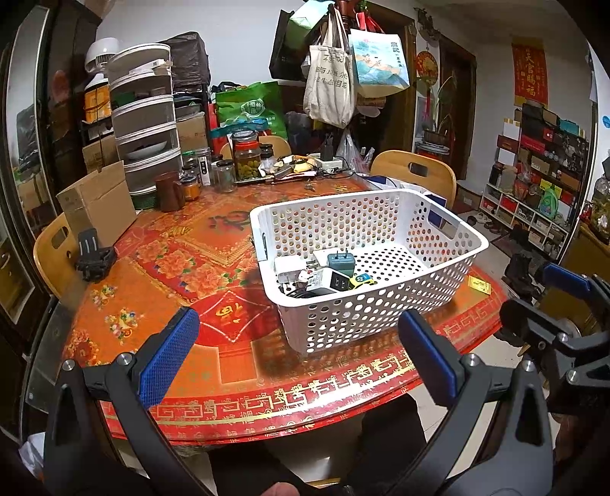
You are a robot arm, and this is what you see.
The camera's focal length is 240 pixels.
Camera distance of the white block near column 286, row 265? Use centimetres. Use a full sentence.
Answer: The distance from the camera to the white block near column 286, row 265 is 38.9 cm.
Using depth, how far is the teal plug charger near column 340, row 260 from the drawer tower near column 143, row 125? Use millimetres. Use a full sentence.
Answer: The drawer tower near column 143, row 125 lies at a distance from the teal plug charger near column 340, row 260 of about 743 mm.
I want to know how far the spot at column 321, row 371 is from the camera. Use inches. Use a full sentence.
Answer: Along the camera's viewing axis, the spot at column 321, row 371 is 10.3 in out.
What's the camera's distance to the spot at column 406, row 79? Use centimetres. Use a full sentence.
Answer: Along the camera's viewing axis, the spot at column 406, row 79 is 79.8 cm out.
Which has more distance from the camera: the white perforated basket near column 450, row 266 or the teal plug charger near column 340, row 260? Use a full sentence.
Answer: Of the teal plug charger near column 340, row 260 and the white perforated basket near column 450, row 266, the one with the larger depth is the teal plug charger.
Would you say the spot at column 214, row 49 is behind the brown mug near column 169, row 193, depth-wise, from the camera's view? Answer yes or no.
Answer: Yes.
